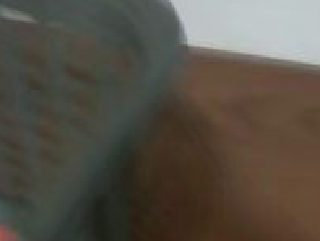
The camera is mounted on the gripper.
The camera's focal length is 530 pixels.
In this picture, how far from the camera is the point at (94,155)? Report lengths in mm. 237 millimeters
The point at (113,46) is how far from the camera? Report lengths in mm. 318 millimeters
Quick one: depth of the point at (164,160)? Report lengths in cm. 58 centimeters
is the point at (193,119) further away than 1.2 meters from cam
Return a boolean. false
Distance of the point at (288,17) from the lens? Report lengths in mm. 642 millimeters
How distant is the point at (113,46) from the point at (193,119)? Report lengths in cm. 31 centimeters
